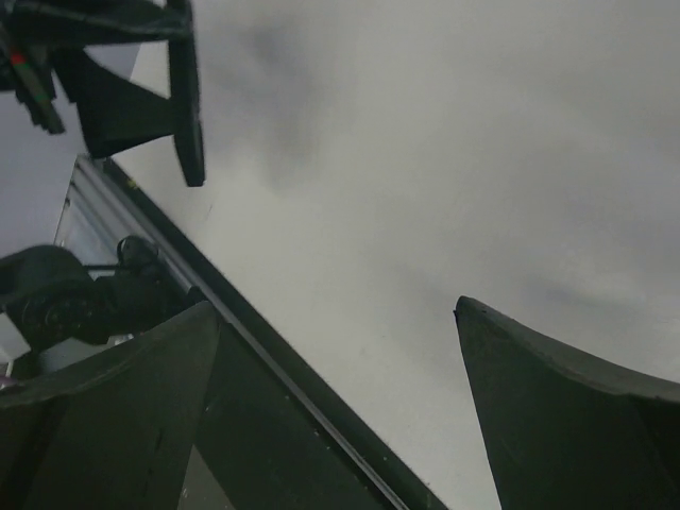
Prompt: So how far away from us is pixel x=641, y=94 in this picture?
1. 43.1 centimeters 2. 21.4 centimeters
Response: 2

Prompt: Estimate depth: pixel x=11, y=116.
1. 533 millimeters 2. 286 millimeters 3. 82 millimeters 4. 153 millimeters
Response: 1

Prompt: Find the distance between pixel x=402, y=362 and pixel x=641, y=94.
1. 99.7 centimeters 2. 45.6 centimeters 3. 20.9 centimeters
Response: 3

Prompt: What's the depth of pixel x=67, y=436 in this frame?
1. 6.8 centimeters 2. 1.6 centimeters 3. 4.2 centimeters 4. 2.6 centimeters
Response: 1

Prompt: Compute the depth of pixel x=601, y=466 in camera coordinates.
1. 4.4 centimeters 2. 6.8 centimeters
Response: 2

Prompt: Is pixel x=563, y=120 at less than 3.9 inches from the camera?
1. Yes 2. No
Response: 2

